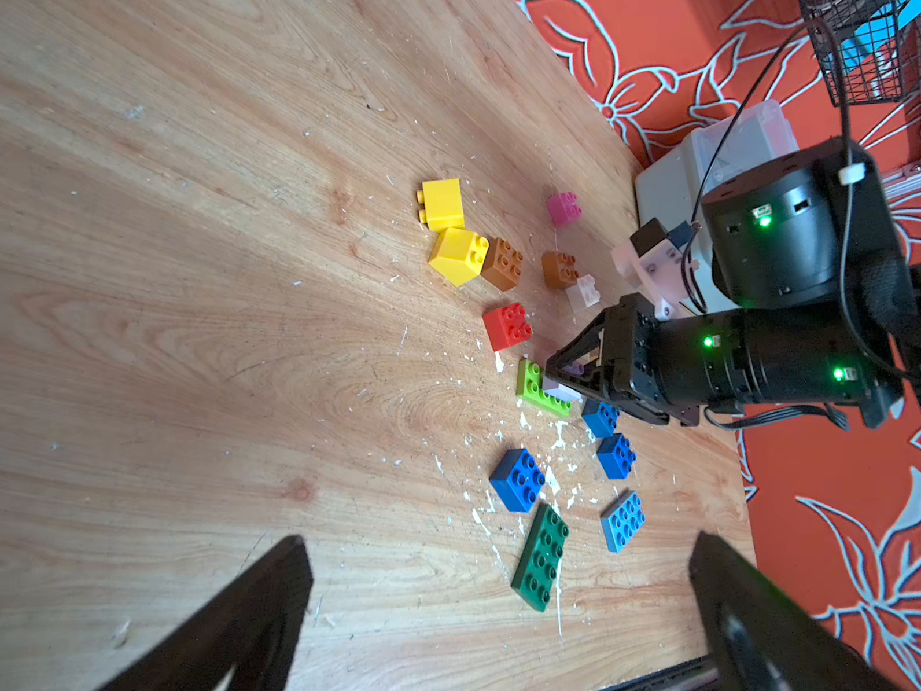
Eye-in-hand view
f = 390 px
Input: Give the straight-line distance between the blue brick at x=516, y=480 and the tool tip. Roughly is fine.
Output: 203mm
